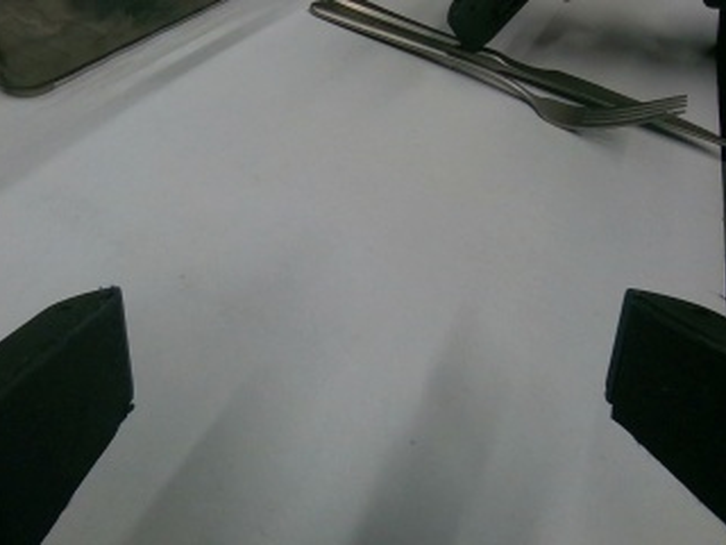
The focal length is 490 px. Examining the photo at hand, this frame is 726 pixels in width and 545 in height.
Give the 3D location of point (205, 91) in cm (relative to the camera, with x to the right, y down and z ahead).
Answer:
(-6.7, -7.7, 20.4)

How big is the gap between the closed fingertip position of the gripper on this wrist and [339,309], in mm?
38

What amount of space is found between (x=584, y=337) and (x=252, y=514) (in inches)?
4.59

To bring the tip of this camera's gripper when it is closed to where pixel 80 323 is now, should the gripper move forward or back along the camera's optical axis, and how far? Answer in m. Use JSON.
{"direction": "back", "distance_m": 0.045}

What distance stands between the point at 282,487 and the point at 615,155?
0.213m

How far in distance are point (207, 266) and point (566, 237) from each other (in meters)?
0.134

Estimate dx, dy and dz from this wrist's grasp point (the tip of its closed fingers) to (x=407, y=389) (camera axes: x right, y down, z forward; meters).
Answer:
(0.012, 0.025, 0.026)

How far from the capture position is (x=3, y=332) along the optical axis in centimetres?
12.2

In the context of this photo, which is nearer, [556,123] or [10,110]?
[10,110]

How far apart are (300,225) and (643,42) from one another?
294 mm

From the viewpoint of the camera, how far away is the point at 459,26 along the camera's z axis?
253mm

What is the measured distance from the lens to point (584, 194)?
0.215 metres

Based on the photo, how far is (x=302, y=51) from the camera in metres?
0.241

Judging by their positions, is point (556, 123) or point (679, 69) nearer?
point (556, 123)

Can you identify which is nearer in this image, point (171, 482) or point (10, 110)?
point (171, 482)

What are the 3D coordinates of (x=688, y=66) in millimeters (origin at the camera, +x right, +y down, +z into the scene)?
(203, -128, 323)

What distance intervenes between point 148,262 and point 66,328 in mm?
83

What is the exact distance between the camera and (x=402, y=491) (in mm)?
122

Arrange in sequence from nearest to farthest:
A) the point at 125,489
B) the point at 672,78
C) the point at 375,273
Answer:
the point at 125,489 < the point at 375,273 < the point at 672,78

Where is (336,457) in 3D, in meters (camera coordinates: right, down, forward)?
(-0.007, 0.046, 0.123)

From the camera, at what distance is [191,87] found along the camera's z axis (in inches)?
8.02

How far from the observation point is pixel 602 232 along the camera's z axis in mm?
202

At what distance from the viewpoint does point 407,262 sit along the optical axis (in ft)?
0.556

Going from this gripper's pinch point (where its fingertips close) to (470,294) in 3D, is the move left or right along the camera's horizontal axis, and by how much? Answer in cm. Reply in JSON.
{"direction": "right", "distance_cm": 3.5}

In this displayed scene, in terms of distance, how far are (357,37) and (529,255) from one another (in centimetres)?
15.4

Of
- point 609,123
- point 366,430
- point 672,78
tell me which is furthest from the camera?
point 672,78

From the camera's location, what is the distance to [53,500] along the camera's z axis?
64mm
